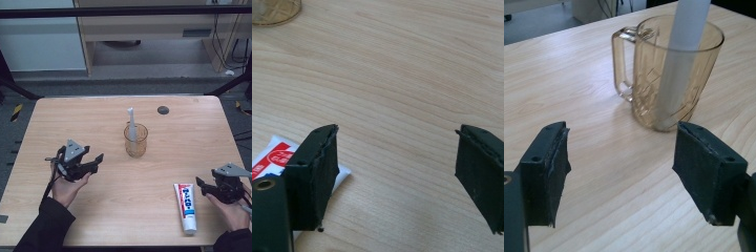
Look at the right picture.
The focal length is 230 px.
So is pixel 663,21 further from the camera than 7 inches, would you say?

Yes.

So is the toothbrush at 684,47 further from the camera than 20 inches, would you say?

No.

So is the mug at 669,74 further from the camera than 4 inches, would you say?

Yes.

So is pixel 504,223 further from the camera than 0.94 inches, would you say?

Yes.

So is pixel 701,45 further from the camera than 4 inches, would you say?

Yes.

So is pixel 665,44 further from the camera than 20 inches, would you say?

No.

